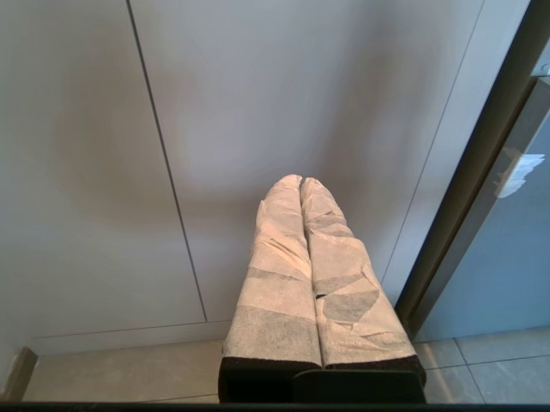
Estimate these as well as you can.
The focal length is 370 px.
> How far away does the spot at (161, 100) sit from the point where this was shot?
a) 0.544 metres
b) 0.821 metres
a) 0.544 metres
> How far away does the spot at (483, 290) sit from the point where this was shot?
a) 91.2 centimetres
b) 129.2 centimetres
a) 91.2 centimetres
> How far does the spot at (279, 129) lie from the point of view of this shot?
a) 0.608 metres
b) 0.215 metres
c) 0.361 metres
a) 0.608 metres
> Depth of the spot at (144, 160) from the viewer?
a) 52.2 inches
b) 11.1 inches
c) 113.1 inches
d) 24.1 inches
d) 24.1 inches
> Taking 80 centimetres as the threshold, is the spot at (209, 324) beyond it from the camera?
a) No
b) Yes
b) Yes
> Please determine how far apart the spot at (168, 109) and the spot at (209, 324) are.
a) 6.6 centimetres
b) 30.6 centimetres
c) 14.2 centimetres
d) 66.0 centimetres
d) 66.0 centimetres
